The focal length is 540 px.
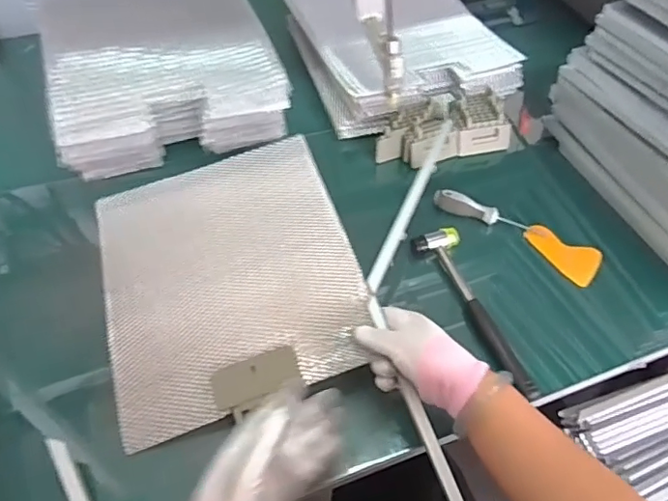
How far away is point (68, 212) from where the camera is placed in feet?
3.68

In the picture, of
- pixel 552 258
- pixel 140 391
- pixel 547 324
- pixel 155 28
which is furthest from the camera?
pixel 547 324

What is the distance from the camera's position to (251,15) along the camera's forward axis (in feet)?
2.64

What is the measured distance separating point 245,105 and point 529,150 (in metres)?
0.46

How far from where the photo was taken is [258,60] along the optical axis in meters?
0.73

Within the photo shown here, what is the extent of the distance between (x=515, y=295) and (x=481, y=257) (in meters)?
0.10

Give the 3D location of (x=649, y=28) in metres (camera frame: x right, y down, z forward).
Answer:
(0.366, -0.257, 0.613)

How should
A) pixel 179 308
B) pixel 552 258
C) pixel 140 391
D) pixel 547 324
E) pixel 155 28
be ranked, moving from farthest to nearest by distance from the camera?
pixel 547 324 > pixel 155 28 > pixel 552 258 > pixel 179 308 > pixel 140 391

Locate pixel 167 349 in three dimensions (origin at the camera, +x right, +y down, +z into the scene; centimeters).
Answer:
(-17.3, 10.6, 58.6)

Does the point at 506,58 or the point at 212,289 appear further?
the point at 506,58

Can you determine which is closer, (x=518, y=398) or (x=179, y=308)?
(x=518, y=398)

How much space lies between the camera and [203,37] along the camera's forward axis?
2.525 ft

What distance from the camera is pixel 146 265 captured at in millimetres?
653

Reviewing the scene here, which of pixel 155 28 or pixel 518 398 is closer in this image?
pixel 518 398

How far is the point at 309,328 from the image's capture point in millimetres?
579

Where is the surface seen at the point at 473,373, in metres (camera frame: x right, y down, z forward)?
(0.128, 0.113, 0.486)

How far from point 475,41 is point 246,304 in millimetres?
562

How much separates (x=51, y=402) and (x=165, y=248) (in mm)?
586

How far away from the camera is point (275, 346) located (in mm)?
572

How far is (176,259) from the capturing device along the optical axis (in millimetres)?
660

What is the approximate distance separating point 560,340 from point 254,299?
59.6 centimetres

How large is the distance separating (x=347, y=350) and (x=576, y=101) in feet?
1.62

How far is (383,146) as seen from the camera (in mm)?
789
